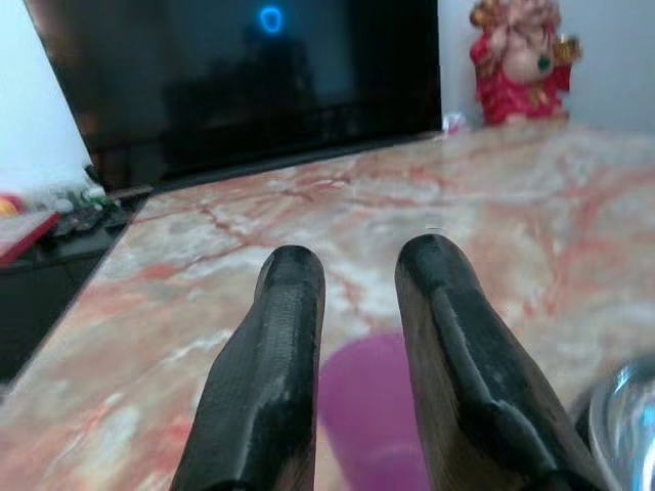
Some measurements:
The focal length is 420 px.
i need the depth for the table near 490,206 53.2 centimetres
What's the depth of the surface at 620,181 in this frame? 53.8 centimetres
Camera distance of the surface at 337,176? 74.6 centimetres
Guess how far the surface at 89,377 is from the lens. 35.4 centimetres
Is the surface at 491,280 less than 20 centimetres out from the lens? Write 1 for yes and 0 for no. 0
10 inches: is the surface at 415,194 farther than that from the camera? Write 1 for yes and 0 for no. 1
